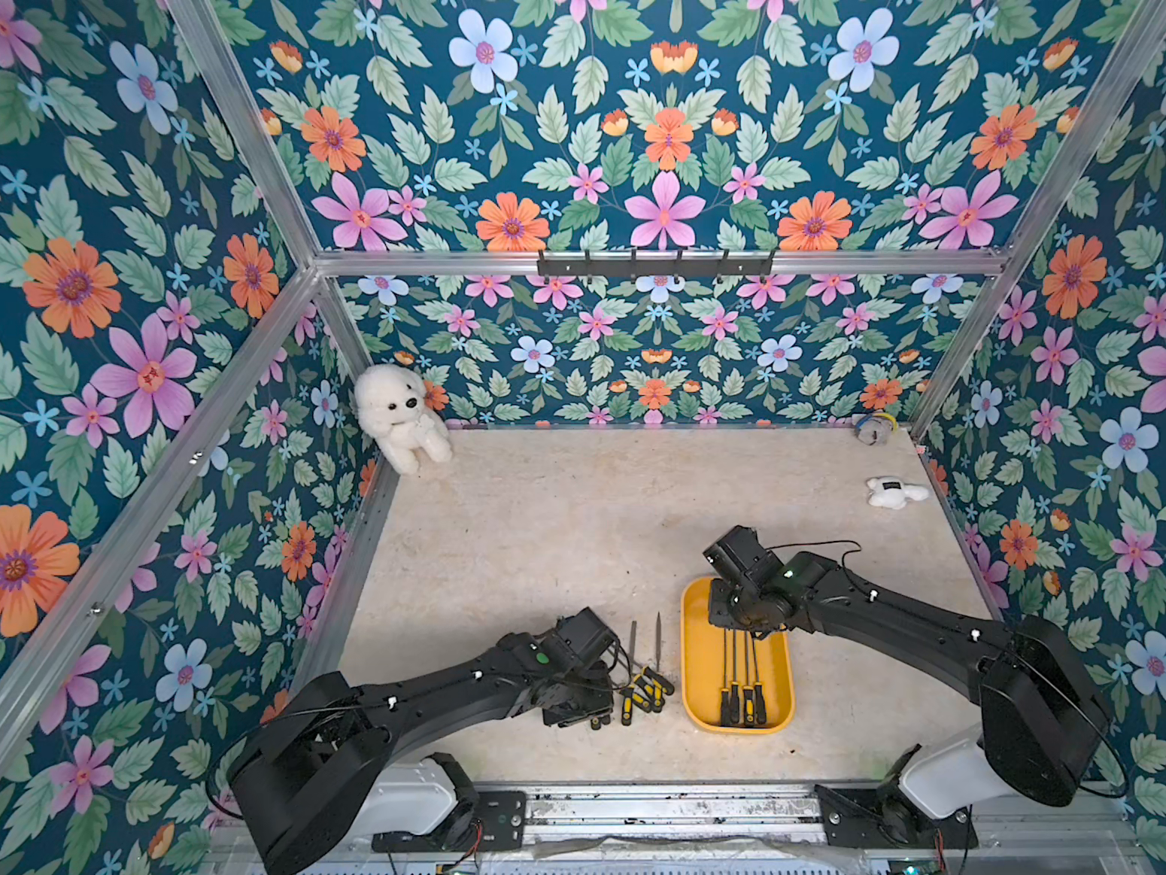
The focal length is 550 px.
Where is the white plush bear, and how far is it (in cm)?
(405, 429), 108.8 cm
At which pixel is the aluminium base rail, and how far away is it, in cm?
(778, 844), 73.5 cm
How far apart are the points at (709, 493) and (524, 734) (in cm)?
55.7
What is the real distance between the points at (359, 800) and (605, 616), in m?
0.538
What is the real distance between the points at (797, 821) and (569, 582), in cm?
49.9
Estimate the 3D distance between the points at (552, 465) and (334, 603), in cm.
48.7
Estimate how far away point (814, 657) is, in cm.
90.6
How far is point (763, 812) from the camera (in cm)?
76.4
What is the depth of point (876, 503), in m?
1.083
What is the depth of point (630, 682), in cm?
86.3
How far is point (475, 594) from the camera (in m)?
0.974
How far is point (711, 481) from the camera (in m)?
1.141
